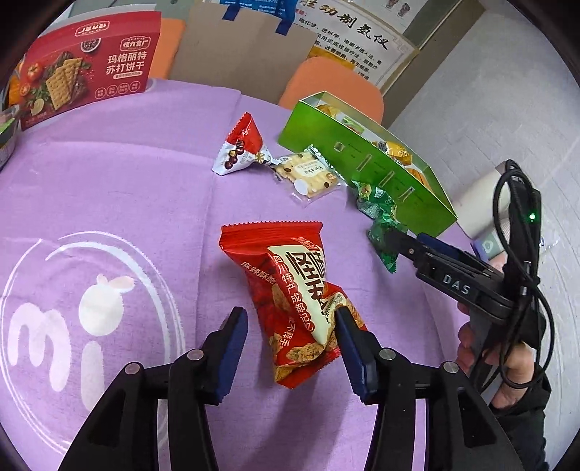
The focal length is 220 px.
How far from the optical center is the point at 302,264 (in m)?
0.116

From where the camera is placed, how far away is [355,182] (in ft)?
0.894

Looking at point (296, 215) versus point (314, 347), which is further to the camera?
point (296, 215)

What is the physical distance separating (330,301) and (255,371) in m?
0.060

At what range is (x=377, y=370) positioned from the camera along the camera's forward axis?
0.227 feet

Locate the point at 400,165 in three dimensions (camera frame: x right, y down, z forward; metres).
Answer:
(0.137, -0.111, 0.240)

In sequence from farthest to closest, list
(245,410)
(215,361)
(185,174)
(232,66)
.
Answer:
(232,66), (185,174), (245,410), (215,361)

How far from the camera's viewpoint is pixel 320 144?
0.836ft

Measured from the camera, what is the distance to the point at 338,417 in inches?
4.61

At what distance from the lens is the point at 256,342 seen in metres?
0.126

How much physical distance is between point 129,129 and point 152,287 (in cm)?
19.5

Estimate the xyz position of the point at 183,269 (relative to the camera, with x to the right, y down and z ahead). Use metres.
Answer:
(-0.067, 0.009, 0.129)

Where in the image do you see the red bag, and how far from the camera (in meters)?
(290, 300), 0.105 meters

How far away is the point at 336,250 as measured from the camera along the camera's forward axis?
0.664 feet

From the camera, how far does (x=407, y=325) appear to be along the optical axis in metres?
0.191

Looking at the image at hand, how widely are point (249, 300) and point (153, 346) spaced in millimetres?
67

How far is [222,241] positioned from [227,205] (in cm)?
7.3

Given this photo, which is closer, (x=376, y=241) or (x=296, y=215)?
(x=296, y=215)
